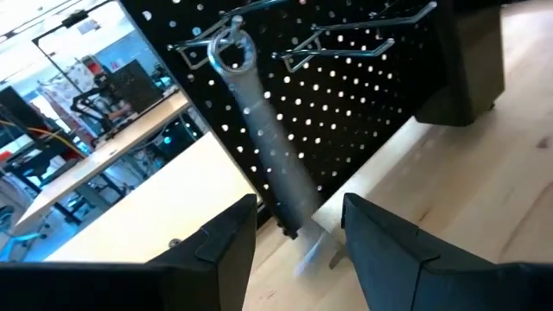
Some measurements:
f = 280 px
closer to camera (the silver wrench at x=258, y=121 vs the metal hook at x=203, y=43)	The metal hook
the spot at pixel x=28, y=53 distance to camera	304.9 centimetres
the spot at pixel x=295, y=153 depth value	27.7 centimetres
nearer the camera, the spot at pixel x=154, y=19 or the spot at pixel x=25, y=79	The spot at pixel x=154, y=19
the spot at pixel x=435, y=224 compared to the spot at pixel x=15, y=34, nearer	The spot at pixel x=435, y=224
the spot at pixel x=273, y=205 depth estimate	27.7 centimetres
